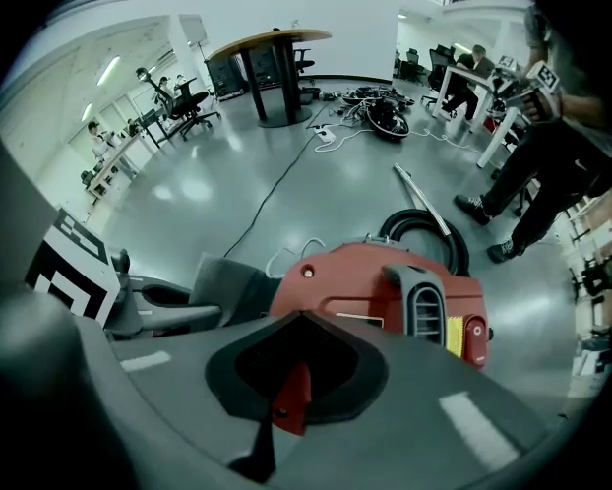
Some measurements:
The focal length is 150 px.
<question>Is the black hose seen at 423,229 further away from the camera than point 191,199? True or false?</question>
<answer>false</answer>
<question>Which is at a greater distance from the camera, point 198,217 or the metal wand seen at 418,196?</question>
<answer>point 198,217</answer>
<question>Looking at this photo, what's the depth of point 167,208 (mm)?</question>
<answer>about 806 millimeters</answer>
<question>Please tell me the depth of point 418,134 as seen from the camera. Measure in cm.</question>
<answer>about 89.4 centimeters</answer>
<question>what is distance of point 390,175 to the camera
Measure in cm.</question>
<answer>about 71.2 centimeters</answer>
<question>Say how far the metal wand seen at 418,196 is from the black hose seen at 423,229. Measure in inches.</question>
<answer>about 6.4 inches</answer>
